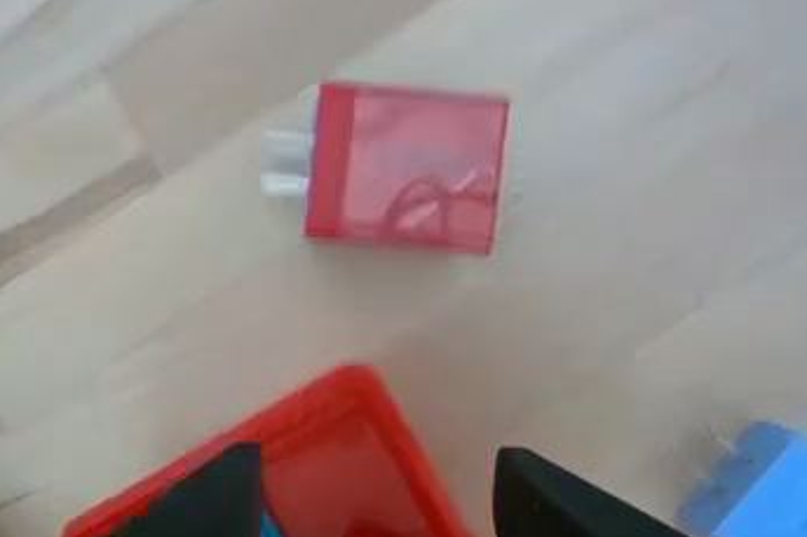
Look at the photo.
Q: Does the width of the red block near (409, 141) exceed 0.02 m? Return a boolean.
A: true
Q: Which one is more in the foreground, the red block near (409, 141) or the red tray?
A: the red block
